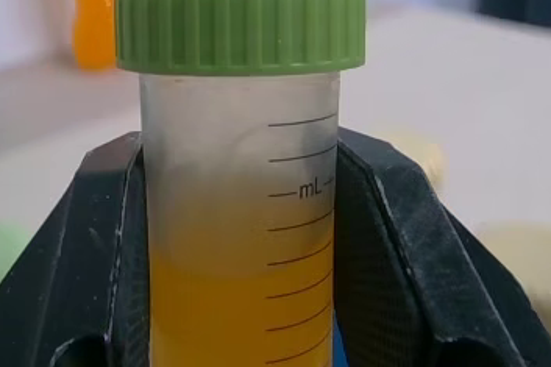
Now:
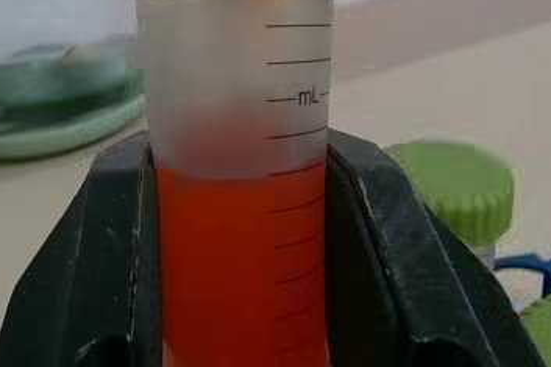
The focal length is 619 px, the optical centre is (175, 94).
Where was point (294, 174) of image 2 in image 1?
moved
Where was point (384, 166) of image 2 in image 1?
on the gripper
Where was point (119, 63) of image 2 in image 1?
out of view
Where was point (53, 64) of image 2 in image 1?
out of view
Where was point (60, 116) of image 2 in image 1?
out of view
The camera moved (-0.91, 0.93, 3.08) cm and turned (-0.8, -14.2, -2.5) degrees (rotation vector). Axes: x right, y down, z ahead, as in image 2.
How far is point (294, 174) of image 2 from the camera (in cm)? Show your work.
Same point in image 1: it moved, so can't triangulate
Depth by eye ≈ 7.8 cm
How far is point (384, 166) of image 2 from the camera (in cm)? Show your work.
Same point in image 1: it moves with the camera, so can't triangulate
Depth by eye ≈ 7.9 cm
